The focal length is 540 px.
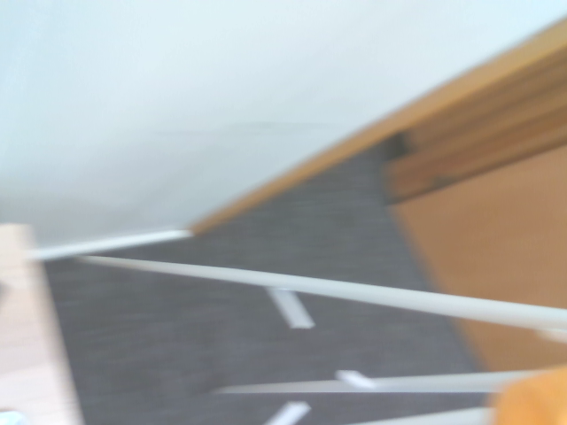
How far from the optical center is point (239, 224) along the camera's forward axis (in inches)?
68.79

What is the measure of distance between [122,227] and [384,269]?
1.10 metres

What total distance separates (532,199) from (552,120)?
0.826 feet

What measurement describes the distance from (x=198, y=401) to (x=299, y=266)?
53.7cm

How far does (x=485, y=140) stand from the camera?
5.954 feet

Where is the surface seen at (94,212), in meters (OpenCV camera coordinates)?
(-0.402, 0.010, 1.142)

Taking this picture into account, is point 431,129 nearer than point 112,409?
No

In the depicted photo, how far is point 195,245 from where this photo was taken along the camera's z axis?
1.64 m

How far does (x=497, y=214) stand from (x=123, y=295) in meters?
1.22

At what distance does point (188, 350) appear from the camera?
1.60 metres

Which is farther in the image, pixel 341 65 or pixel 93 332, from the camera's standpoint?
pixel 93 332

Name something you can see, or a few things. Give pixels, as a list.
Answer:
- cap (535,403)

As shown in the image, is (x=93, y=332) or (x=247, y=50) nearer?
(x=247, y=50)

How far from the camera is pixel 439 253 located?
2.02 metres

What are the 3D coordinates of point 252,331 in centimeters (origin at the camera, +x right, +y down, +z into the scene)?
(-10.4, 39.7, 171.7)

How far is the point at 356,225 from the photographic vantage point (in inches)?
80.96

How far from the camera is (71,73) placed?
1.967ft

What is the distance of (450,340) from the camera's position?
2250mm
